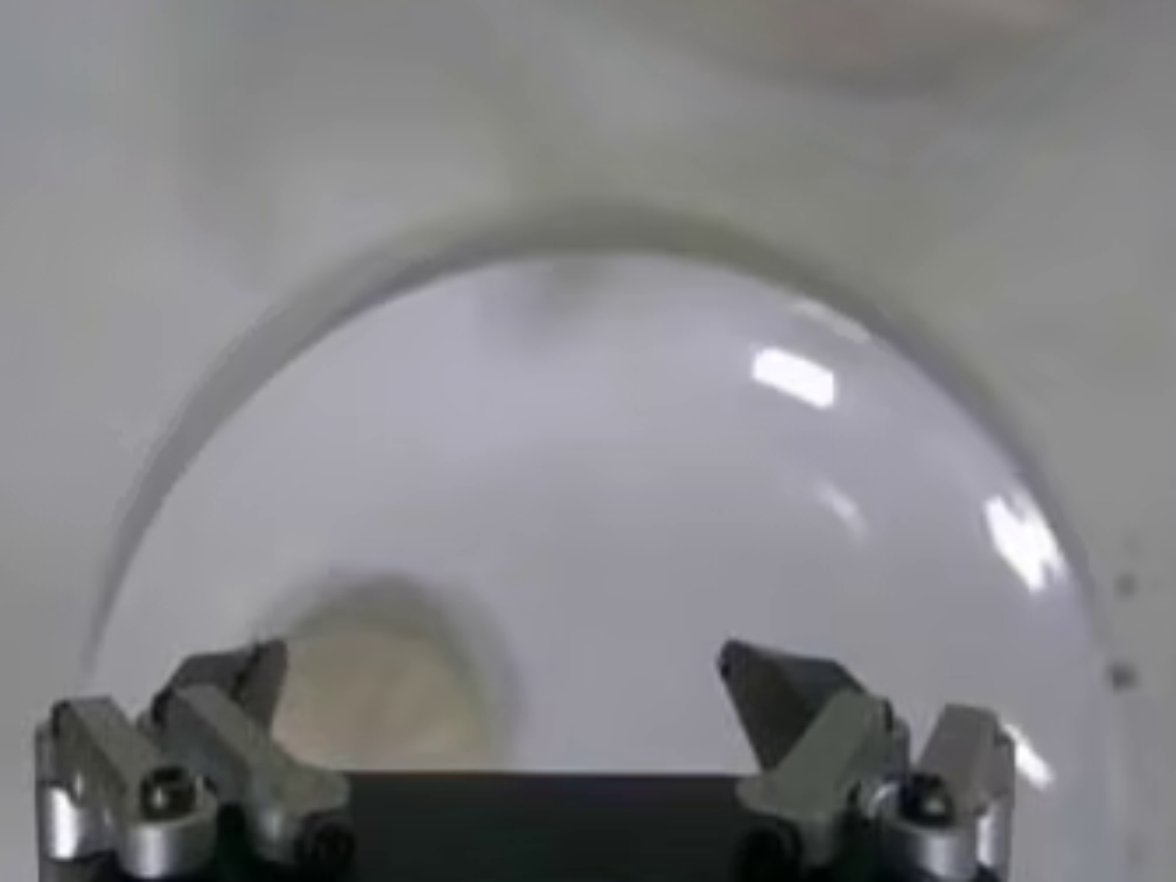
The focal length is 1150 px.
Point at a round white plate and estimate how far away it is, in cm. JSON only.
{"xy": [607, 449], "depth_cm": 36.8}
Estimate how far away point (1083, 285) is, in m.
0.396
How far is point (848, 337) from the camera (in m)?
0.365
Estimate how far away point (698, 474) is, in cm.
37.0
